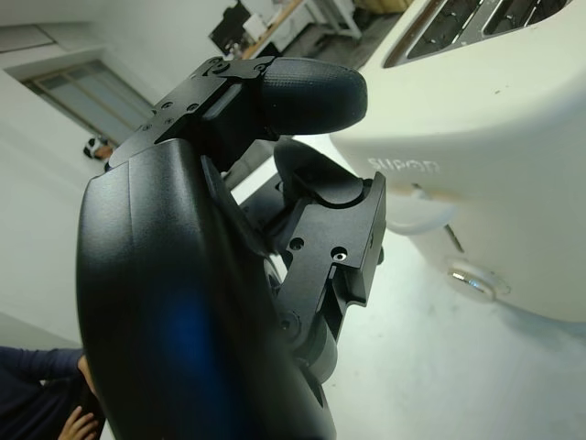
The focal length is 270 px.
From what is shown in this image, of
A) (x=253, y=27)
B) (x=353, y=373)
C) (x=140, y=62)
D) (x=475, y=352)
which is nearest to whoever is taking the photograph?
(x=475, y=352)

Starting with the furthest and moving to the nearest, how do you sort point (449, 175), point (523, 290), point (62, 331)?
point (62, 331) > point (523, 290) > point (449, 175)

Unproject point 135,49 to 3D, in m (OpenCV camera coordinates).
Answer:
(-1.845, -1.993, 3.311)

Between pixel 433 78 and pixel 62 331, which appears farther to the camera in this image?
pixel 62 331

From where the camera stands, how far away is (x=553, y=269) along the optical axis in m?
0.12

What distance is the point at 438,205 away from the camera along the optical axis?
121 millimetres

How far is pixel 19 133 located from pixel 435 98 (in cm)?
254.5

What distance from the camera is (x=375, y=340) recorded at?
23.6cm

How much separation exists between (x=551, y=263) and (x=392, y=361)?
0.14m

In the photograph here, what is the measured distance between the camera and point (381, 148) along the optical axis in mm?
126

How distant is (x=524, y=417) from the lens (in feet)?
0.48

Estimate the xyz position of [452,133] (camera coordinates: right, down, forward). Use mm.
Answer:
(59, -28, 96)

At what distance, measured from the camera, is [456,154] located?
9.9 cm

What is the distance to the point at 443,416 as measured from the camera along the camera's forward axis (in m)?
0.17

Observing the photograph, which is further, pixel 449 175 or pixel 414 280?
pixel 414 280

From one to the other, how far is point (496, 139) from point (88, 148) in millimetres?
2682

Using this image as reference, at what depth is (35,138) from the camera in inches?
72.82

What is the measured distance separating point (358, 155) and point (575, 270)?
0.354 feet

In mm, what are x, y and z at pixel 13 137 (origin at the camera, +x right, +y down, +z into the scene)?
(-1783, -496, 1736)

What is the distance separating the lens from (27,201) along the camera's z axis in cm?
157.7

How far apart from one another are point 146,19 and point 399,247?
13.307 ft

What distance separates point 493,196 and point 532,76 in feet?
0.14

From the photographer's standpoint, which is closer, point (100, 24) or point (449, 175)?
point (449, 175)
